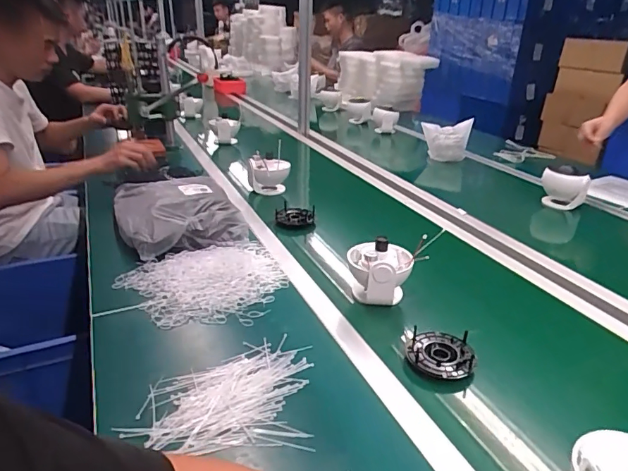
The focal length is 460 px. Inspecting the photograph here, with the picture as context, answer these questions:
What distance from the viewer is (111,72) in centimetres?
153.2

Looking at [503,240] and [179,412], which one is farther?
[503,240]

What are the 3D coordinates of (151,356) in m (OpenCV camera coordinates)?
(-0.245, 0.182, 0.705)

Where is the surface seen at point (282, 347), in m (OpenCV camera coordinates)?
(-0.047, 0.167, 0.696)

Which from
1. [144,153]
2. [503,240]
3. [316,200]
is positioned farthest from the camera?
[316,200]

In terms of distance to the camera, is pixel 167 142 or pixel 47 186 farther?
pixel 167 142

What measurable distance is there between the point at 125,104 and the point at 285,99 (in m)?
1.395

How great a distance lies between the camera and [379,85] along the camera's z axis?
2292 millimetres

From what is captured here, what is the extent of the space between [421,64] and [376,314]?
1.900m

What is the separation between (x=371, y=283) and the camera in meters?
0.779

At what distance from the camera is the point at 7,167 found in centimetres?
110.2

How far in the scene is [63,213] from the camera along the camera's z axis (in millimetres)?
1379

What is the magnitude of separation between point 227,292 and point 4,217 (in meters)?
0.828

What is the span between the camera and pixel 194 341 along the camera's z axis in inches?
28.36

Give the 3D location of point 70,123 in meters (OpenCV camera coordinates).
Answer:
(-0.784, -0.361, 1.521)

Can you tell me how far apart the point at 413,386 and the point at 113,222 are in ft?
2.420

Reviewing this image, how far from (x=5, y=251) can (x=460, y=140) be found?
1.443 metres

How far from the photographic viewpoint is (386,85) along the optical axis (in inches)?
89.62

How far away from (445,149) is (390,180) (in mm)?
363

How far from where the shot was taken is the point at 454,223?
119.2 cm

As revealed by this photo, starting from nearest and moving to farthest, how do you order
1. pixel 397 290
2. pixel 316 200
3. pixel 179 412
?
pixel 179 412
pixel 397 290
pixel 316 200

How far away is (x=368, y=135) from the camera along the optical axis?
2.104m

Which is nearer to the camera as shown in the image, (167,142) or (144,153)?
(144,153)
